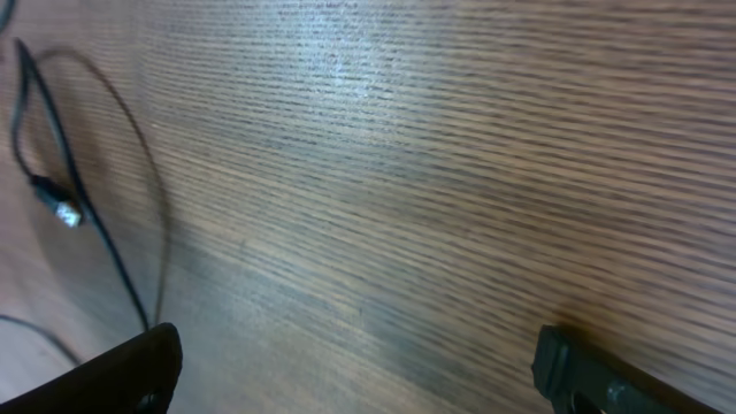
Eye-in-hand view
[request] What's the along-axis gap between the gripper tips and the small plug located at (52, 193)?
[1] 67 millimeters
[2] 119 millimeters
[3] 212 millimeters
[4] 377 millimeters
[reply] [2]
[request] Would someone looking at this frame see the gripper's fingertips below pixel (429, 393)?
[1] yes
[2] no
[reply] [2]
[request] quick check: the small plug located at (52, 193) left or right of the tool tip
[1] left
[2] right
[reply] [1]
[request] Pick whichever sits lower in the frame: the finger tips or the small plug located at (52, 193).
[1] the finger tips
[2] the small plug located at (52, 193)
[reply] [1]
